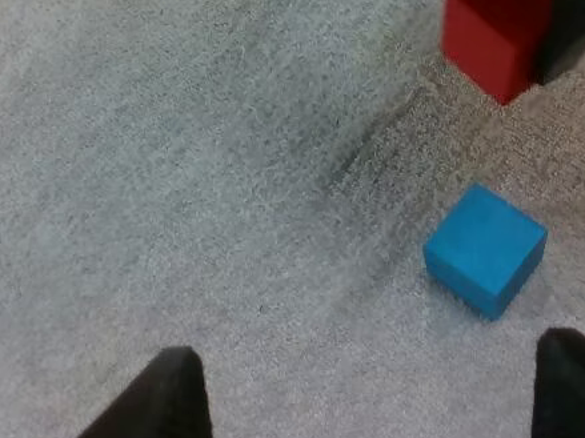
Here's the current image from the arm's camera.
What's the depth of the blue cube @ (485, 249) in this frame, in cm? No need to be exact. 36 centimeters
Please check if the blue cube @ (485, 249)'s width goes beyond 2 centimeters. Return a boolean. true
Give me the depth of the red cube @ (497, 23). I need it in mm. 304 millimeters
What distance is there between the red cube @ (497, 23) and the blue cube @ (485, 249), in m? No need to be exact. 0.11 meters
